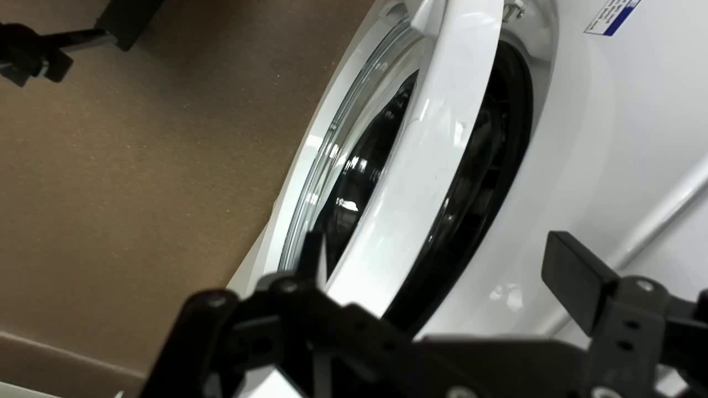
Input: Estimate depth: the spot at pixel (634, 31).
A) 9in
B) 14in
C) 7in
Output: A
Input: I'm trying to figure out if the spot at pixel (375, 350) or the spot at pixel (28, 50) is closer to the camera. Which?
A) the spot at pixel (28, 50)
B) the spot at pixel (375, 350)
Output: B
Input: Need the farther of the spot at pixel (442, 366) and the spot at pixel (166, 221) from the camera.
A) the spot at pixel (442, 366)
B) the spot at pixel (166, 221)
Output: B
